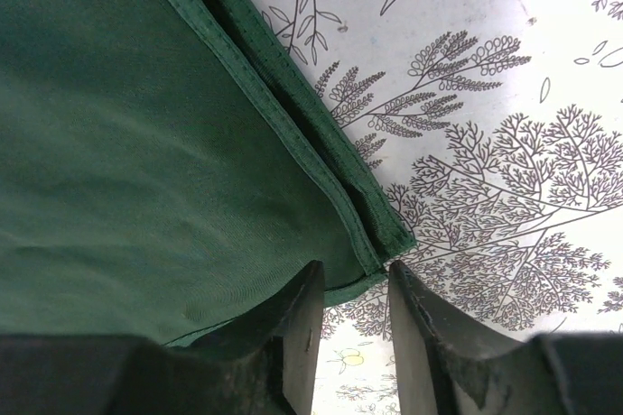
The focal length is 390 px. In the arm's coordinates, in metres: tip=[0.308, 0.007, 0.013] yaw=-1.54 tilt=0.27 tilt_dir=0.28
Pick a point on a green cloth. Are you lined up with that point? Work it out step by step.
Green cloth: at (172, 179)
Where the gripper would land: (356, 259)
Offset right in the picture ~ -0.066 m
Offset up in the picture ~ 0.032 m
Picture right, in the arm's axes = (cos(yaw), sin(yaw)) = (cos(-1.54), sin(-1.54)) = (0.031, -1.000)
Picture up, in the arm's axes = (-sin(yaw), cos(yaw)) = (1.000, 0.031)
Move = offset right * picture right + offset up * picture up = -0.066 * (0.031, -1.000) + 0.032 * (1.000, 0.031) = (0.030, 0.067) m
New position = tip + move = (0.308, 0.007) + (0.030, 0.067) = (0.338, 0.074) m
Length of the move = sqrt(0.030**2 + 0.067**2) = 0.073 m
Lined up (within 0.02 m)? 0.073 >= 0.02, so no
